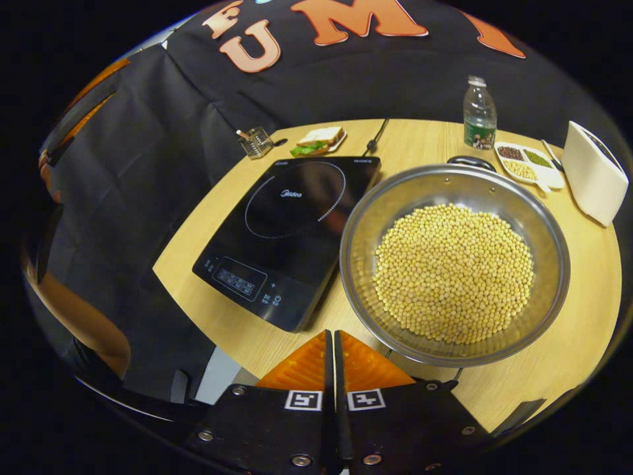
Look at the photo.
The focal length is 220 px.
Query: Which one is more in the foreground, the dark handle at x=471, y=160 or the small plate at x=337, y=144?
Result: It looks like the dark handle is nearer.
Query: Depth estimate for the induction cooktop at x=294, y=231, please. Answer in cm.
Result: I'd say 27.6 cm.
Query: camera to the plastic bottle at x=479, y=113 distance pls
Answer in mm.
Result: I'd estimate 200 mm.
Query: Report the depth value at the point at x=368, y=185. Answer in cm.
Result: About 29.1 cm from the camera.
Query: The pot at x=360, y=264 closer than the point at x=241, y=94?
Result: yes
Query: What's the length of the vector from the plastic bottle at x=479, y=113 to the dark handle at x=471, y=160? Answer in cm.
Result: Just about 10.0 cm.
